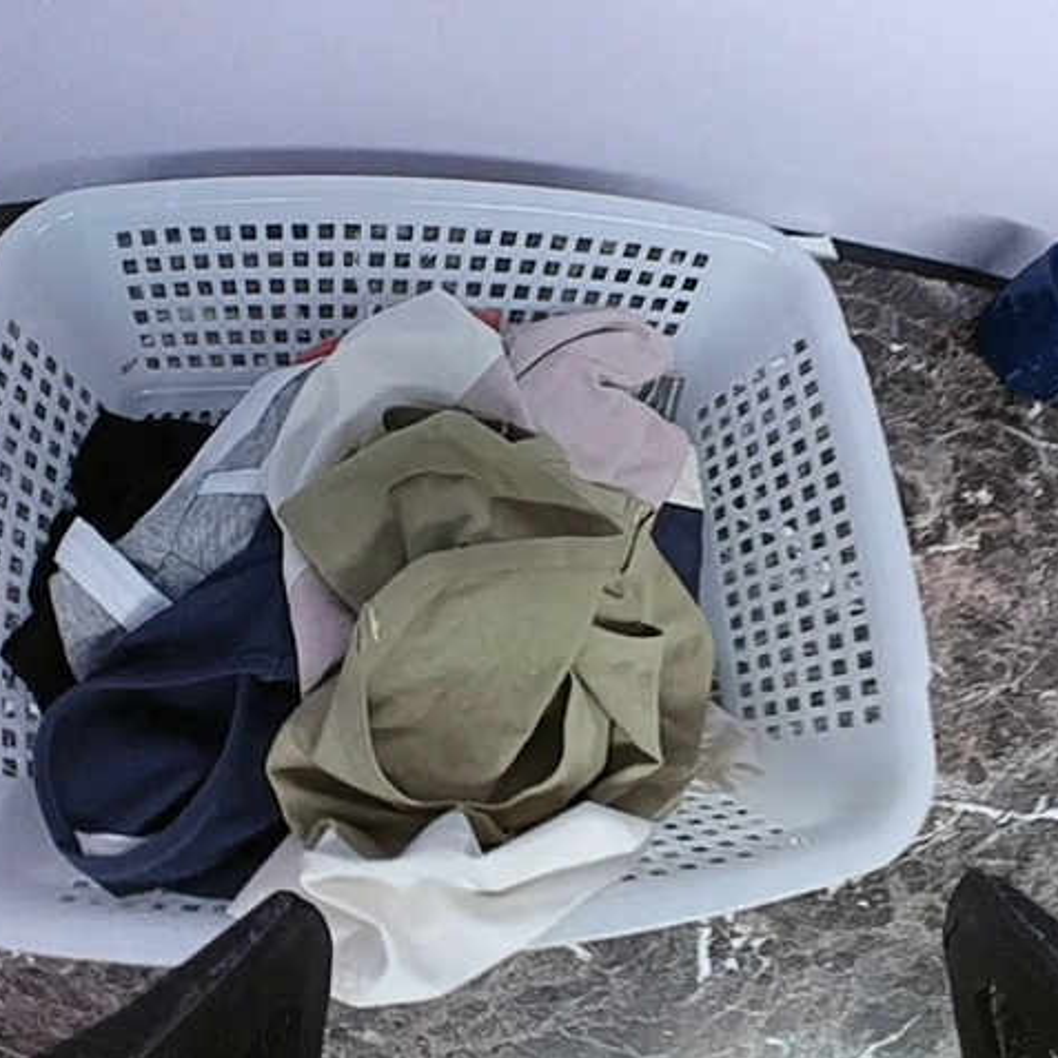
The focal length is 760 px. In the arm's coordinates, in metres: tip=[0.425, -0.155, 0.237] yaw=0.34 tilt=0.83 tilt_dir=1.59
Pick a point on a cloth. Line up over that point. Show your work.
Cloth: at (531, 664)
Where the gripper would land: (508, 872)
Offset right in the picture ≈ 0.009 m
Offset up in the picture ≈ 0.062 m
Picture right, in the arm's axes = (cos(yaw), sin(yaw)) = (cos(0.34), sin(0.34)) = (0.943, 0.333)
Picture up, in the arm's axes = (-sin(yaw), cos(yaw)) = (-0.333, 0.943)
Move = offset right × picture right + offset up × picture up = 0.009 × (0.943, 0.333) + 0.062 × (-0.333, 0.943) = (-0.012, 0.061) m
New position = tip + move = (0.425, -0.155) + (-0.012, 0.061) = (0.413, -0.094) m
Length of the move = √((-0.012)² + 0.061²) = 0.062 m
Already lined up (within 0.02 m)? 0.062 ≥ 0.02, so no
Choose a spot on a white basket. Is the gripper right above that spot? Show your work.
White basket: at (140, 300)
Where the gripper would land: (508, 872)
Offset right in the picture ≈ -0.158 m
Offset up in the picture ≈ 0.204 m
Picture right, in the arm's axes = (cos(yaw), sin(yaw)) = (cos(0.34), sin(0.34)) = (0.943, 0.333)
Picture up, in the arm's axes = (-sin(yaw), cos(yaw)) = (-0.333, 0.943)
Move = offset right × picture right + offset up × picture up = -0.158 × (0.943, 0.333) + 0.204 × (-0.333, 0.943) = (-0.217, 0.140) m
New position = tip + move = (0.425, -0.155) + (-0.217, 0.140) = (0.208, -0.015) m
Length of the move = √((-0.217)² + 0.140²) = 0.258 m
Lined up (within 0.02 m)? 0.258 ≥ 0.02, so no
